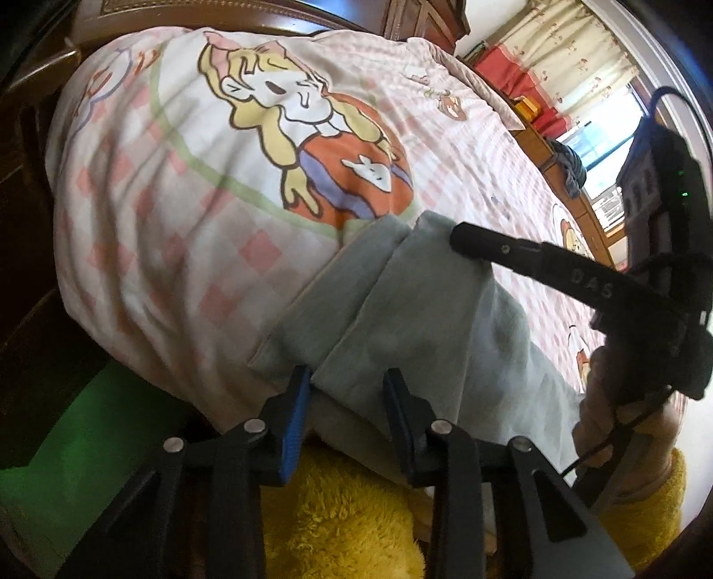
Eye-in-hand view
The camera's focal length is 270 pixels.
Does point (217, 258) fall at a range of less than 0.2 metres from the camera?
Yes
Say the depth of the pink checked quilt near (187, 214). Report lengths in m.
Approx. 0.114 metres
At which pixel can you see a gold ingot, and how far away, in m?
Gold ingot not found
